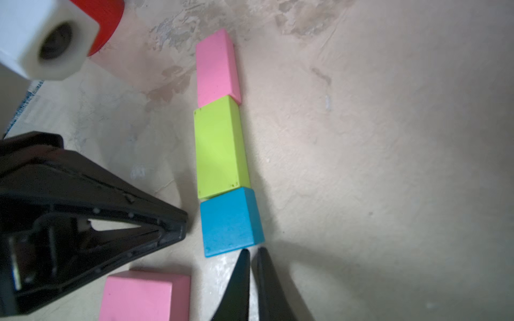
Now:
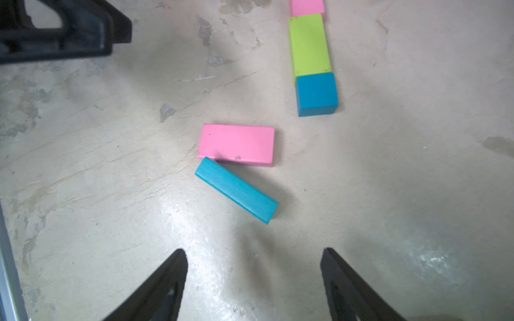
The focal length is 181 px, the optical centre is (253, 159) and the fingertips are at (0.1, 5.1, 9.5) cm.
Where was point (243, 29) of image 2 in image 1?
[163, 126]
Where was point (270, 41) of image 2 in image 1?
[187, 135]
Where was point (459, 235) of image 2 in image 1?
out of view
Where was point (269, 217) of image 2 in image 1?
out of view
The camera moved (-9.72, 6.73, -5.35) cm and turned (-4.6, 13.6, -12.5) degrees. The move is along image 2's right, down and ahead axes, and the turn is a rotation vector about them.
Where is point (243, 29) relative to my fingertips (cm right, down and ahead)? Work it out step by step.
Match in image 1: (163, 126)
Lens distortion: small
With the camera's turn undone = (163, 126) rotated by (4.6, -13.6, 12.5) degrees = (112, 76)
Parallax in x = 112 - 243 = -131 px
Pixels from centre = 112 - 253 = -141 px
Depth = (focal length · move right - pixels from centre · move ahead) / parallax = (181 · (-9.72) - (-141) · (-5.35)) / (-131) = (-1759.32 - 754.35) / (-131) = -2513.67 / (-131) = 19.2 cm
Right of the camera ≈ -1.1 cm
Down from the camera ≈ -12.9 cm
Offset = (right, down, depth) - fingertips = (-1.1, -12.9, 19.2) - (0.1, 5.1, 9.5) = (-1.2, -18.0, 9.7) cm
Between the fingers? no
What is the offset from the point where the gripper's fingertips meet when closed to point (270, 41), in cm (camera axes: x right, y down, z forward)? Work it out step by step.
Match in image 1: (187, 135)
Lens distortion: small
With the camera's turn undone = (187, 135) rotated by (4.6, -13.6, 12.5) degrees = (141, 95)
Parallax in x = 141 - 270 = -129 px
Pixels from centre = 141 - 253 = -112 px
Depth = (focal length · move right - pixels from centre · move ahead) / parallax = (181 · (-9.72) - (-112) · (-5.35)) / (-129) = (-1759.32 - 599.2) / (-129) = -2358.52 / (-129) = 18.3 cm
Right of the camera ≈ 1.7 cm
Down from the camera ≈ -11.1 cm
Offset = (right, down, depth) - fingertips = (1.7, -11.1, 18.3) - (0.1, 5.1, 9.5) = (1.6, -16.2, 8.8) cm
Between the fingers? no
